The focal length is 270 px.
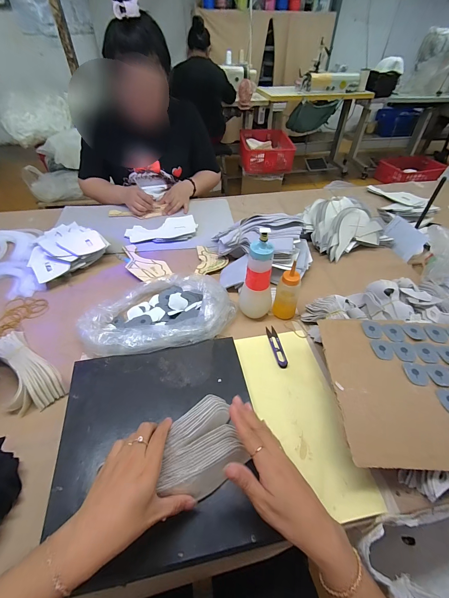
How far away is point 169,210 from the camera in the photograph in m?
0.917

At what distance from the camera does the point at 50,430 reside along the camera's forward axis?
1.389 ft

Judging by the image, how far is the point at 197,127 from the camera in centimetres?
94.0

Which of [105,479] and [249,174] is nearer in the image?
[105,479]

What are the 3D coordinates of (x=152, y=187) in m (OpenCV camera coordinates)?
(-0.259, -0.405, 0.979)

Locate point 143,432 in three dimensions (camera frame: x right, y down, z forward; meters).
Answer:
(-0.101, 0.167, 0.338)

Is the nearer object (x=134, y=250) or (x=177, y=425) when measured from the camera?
(x=177, y=425)

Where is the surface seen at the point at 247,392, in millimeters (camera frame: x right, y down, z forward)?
(40, 161, 467)

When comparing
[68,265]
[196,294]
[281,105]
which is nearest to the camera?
[196,294]

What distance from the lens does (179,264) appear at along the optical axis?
0.732 meters

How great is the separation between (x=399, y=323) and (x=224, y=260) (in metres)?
0.428

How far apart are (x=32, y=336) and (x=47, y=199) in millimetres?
2070

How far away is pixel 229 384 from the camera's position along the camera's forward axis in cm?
47.0

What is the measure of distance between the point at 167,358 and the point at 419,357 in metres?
0.439

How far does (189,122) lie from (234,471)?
1001 mm

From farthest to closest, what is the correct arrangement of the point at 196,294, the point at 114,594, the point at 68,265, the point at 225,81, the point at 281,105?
the point at 281,105 > the point at 225,81 > the point at 68,265 > the point at 196,294 > the point at 114,594

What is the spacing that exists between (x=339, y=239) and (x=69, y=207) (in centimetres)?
89.2

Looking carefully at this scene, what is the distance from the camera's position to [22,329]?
0.580 metres

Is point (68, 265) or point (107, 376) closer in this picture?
point (107, 376)

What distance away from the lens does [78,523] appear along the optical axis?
10.33 inches

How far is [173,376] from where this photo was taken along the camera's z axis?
0.480 meters

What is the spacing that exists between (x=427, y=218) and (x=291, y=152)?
5.173 feet

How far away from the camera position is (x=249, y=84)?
2155mm
